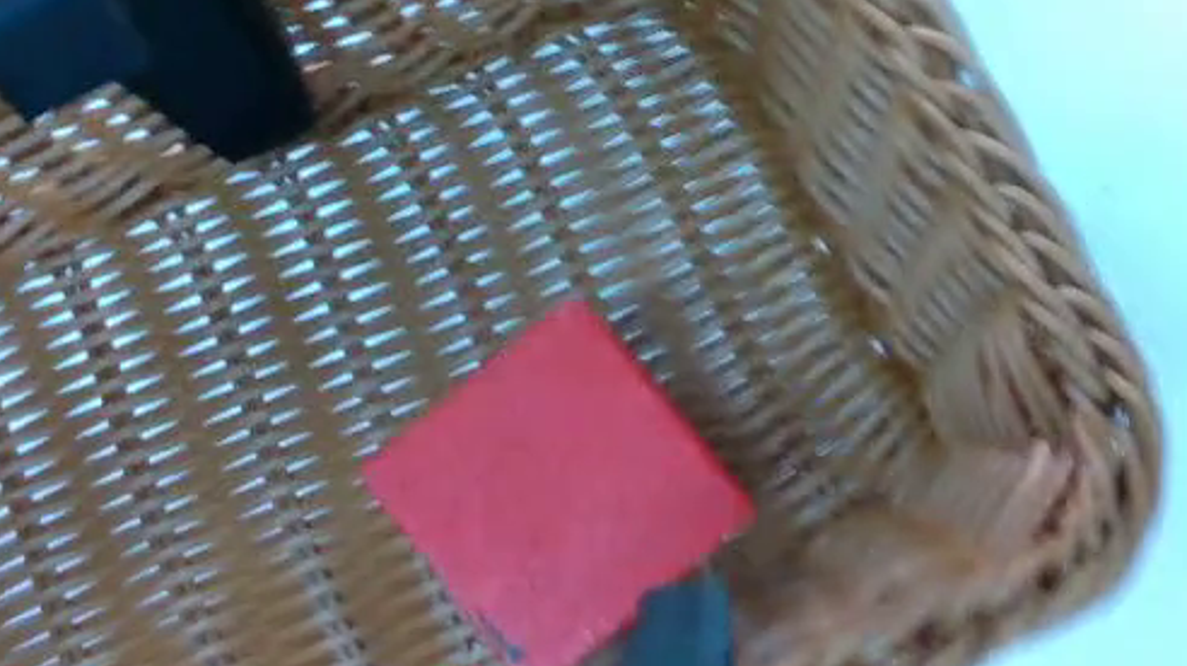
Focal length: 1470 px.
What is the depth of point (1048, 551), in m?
0.255
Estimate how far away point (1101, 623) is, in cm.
45.6
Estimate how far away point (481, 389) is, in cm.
26.7
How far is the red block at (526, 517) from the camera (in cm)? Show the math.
Physical span ≈ 5.0 cm
Edge pixels: (447, 583), (667, 403)
Span in pixels = √((667 − 447)² + (583 − 403)²) = 284 px
Distance from the camera = focal length × physical span ÷ span in pixels = 1470 × 5.0 ÷ 284 = 25.9 cm
